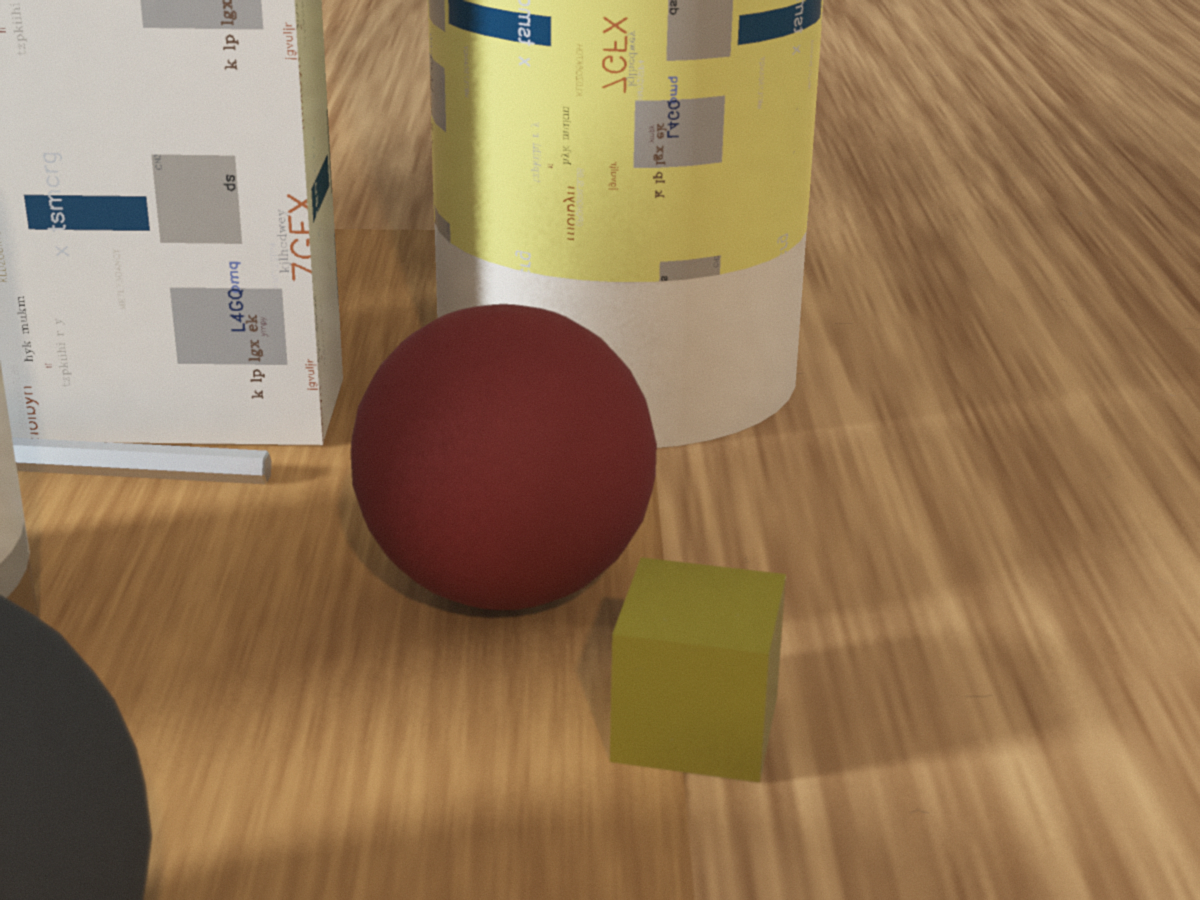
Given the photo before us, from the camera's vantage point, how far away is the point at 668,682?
279mm

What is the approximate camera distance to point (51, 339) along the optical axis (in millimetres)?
377

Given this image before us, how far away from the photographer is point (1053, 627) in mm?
328

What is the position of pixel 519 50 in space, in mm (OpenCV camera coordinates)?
(-16, -82, 357)

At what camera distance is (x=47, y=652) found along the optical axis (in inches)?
8.19

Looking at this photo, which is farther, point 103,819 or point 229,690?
point 229,690

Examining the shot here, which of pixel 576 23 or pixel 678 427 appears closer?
pixel 576 23

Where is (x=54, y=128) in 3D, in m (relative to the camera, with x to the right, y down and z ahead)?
(-0.112, -0.066, 0.356)

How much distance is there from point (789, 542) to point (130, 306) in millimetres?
149

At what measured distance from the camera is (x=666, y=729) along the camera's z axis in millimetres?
283

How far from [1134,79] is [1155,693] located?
17.40 inches

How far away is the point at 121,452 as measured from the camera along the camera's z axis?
37.3cm

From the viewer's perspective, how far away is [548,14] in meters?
0.351

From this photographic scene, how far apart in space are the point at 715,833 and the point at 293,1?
18.3 cm

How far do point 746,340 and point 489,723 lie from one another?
128 millimetres

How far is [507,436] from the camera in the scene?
0.296 meters
